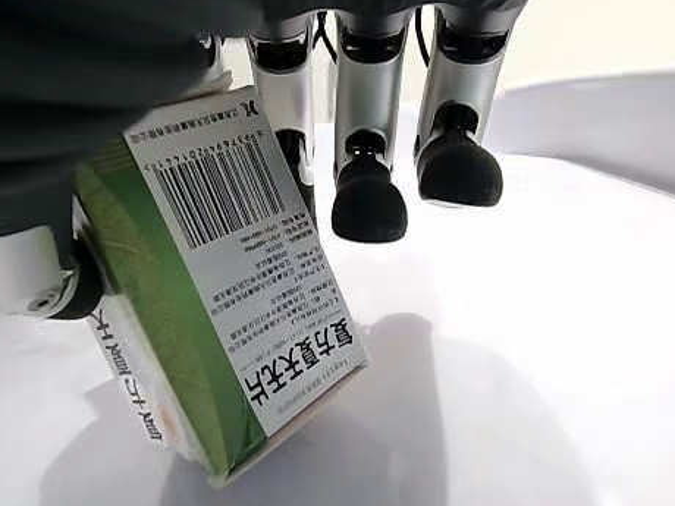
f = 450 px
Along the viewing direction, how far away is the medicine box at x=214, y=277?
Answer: 8.1 centimetres
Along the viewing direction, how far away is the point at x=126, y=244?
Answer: 7.5 centimetres
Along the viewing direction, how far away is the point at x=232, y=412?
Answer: 7.8 centimetres
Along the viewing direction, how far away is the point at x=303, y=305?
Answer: 9.0 centimetres
